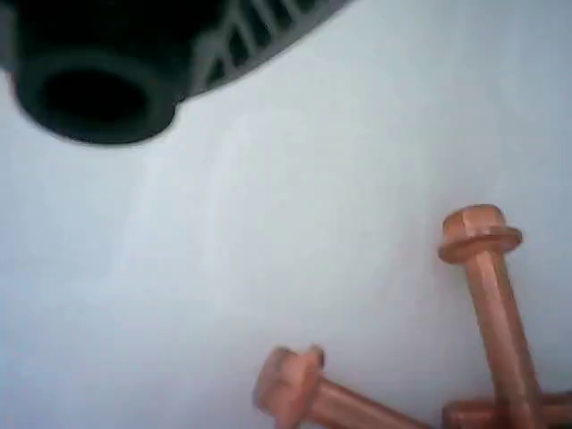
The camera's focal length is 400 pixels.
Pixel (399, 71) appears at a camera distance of 8.5in.
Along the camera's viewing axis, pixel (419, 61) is 8.4in out.
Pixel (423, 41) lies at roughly 8.3in from the camera.
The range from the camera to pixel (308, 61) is 8.4in.
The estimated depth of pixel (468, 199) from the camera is 9.0in.
